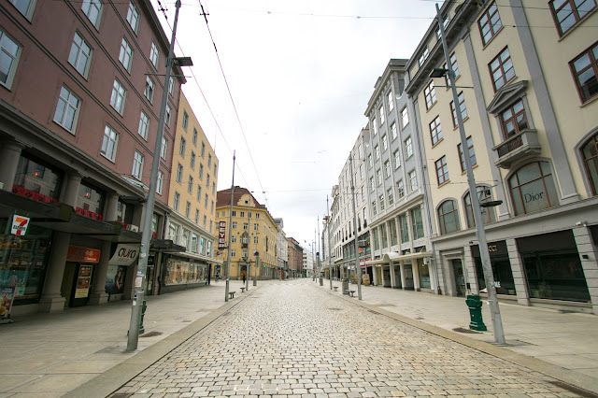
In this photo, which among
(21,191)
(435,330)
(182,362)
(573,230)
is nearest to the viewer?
(182,362)

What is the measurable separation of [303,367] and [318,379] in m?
0.67

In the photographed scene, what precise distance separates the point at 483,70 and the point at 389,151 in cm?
1400

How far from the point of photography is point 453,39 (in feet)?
69.8

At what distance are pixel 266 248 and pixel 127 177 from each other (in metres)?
55.8

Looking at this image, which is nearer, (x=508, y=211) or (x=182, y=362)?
(x=182, y=362)

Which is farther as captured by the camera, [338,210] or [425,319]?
[338,210]

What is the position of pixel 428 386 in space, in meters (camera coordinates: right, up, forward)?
(2.06, -2.98, 4.49)

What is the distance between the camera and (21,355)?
19.8 ft

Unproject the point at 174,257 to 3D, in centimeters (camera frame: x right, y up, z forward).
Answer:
(-1122, -525, 2538)

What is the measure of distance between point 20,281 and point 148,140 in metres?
12.2

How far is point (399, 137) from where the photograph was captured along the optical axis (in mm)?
29125

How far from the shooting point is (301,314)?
12641 mm

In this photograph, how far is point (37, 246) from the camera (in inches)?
471

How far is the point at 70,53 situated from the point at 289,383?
16602 mm

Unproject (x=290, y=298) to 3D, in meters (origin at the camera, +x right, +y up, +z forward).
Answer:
(-0.65, -7.32, 20.75)

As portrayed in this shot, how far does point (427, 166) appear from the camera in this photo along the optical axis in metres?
24.6

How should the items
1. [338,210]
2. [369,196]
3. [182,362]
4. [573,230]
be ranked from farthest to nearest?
[338,210]
[369,196]
[573,230]
[182,362]

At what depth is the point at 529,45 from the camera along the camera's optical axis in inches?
581

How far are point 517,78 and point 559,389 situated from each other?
16.7 metres

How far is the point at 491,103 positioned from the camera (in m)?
16.8

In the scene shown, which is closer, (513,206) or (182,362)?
(182,362)

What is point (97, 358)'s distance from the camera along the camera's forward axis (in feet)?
19.5
